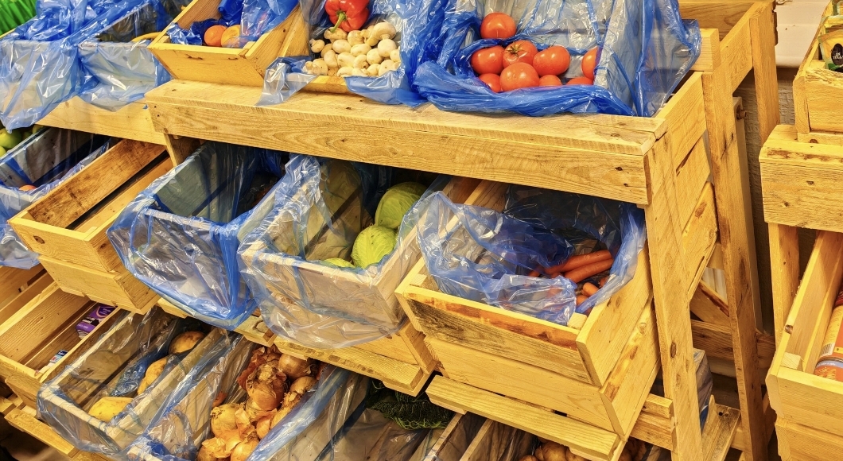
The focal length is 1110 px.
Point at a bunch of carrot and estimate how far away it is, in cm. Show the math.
Location: (580, 271)
Opposite edges: (530, 276), (611, 266)
Size in pixels = sqrt((611 - 530)**2 + (276 - 266)**2) = 82 px
Real size ~ 14.3 cm
Distance from the camera = focal length * real size / size in pixels = 1110 * 14.3 / 82 = 193.6 cm
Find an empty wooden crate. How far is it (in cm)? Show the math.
Location: (88, 224)
Opposite edges: (70, 292), (124, 140)
Size in pixels = sqrt((124 - 70)**2 + (292 - 140)**2) = 161 px
Real size ~ 36.6 cm
Distance from the camera = focal length * real size / size in pixels = 1110 * 36.6 / 161 = 252.3 cm
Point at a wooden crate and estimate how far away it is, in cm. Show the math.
Location: (544, 348)
Opposite edges: (399, 297), (655, 376)
Size in pixels = sqrt((655 - 399)**2 + (376 - 297)**2) = 268 px
Real size ~ 43.2 cm
Distance from the camera = focal length * real size / size in pixels = 1110 * 43.2 / 268 = 178.9 cm
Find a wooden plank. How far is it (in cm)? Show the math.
Location: (524, 389)
Opposite edges: (429, 340), (627, 403)
Size in pixels = sqrt((627 - 429)**2 + (403 - 340)**2) = 208 px
Real size ~ 34.7 cm
Distance from the camera = focal length * real size / size in pixels = 1110 * 34.7 / 208 = 185.2 cm
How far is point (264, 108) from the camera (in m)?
2.030
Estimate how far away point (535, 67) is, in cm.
188.2
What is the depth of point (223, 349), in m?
2.658
